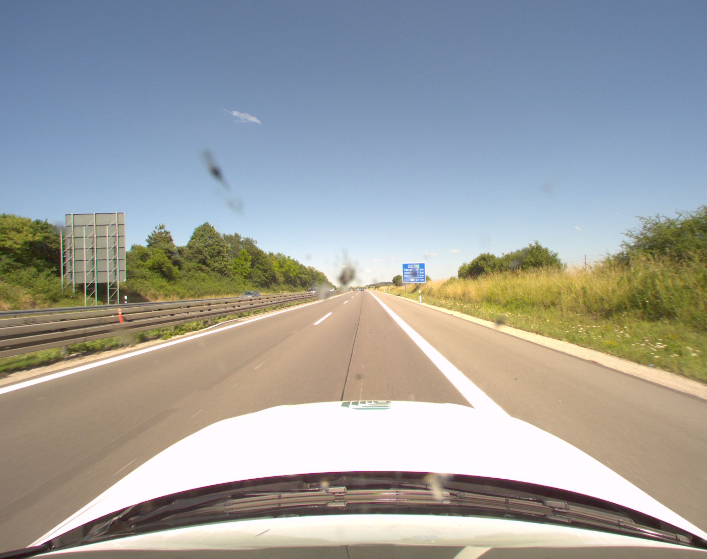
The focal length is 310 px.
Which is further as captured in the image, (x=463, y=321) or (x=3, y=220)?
(x=3, y=220)

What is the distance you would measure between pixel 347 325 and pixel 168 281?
3946cm

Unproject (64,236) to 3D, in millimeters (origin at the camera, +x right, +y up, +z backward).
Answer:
(-25004, 3686, -27393)

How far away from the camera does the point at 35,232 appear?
2625 centimetres

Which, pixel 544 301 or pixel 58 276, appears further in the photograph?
pixel 58 276

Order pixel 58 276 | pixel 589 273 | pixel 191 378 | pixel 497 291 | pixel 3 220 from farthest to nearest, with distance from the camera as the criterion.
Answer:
1. pixel 58 276
2. pixel 3 220
3. pixel 497 291
4. pixel 589 273
5. pixel 191 378

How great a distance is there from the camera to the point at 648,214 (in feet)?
41.3

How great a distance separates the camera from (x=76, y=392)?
188 inches

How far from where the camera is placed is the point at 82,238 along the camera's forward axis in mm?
27412

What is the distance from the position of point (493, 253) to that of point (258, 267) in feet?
209

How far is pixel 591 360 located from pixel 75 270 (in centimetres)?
3596

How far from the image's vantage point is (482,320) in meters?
12.6

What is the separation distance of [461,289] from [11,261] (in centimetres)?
3426

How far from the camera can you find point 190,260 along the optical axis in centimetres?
5355

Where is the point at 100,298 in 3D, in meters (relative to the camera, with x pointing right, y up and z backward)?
(-23.45, -1.81, -29.17)

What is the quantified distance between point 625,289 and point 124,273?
111ft

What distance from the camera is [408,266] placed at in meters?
46.3

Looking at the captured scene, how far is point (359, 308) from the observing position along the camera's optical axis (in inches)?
854

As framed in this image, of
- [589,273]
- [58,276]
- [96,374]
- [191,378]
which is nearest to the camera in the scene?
[191,378]

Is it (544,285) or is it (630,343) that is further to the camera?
(544,285)

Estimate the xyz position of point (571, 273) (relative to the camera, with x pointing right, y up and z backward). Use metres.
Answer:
(8.67, 0.23, -11.90)

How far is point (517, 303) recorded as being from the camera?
47.0 ft

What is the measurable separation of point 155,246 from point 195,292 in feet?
28.9
